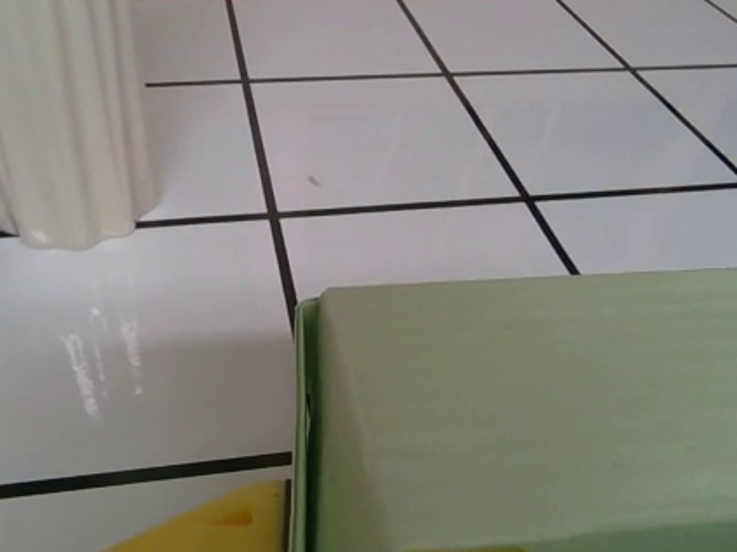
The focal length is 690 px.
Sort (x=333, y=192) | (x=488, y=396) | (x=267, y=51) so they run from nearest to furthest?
(x=488, y=396) < (x=333, y=192) < (x=267, y=51)

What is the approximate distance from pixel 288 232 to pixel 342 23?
17.9 cm

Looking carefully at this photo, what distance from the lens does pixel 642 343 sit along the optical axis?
0.252 ft

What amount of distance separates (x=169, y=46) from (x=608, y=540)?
334 mm

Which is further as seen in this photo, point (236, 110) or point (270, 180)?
point (236, 110)

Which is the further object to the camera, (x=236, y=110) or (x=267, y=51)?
(x=267, y=51)

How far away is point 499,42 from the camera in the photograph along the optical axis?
1.233 feet

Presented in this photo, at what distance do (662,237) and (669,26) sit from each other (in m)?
0.21

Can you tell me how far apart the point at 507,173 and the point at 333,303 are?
0.720 feet

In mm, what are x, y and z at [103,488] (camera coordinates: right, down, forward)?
(-66, 53, 167)

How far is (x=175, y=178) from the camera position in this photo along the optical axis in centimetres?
26.0

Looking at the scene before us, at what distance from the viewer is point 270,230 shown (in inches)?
9.63

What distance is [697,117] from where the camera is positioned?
0.34 metres

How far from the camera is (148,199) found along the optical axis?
24.0 cm

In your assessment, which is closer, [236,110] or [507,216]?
[507,216]

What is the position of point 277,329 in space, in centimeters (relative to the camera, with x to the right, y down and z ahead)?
(-2.8, 1.7, 21.1)

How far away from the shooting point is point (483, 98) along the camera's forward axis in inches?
12.98

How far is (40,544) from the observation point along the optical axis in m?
0.15

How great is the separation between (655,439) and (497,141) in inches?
9.83

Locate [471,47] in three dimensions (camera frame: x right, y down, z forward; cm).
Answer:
(5.3, -12.0, 36.7)

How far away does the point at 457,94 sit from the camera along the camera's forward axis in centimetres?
33.0

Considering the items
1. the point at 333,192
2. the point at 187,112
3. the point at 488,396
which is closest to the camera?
the point at 488,396

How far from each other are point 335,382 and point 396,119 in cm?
24.9
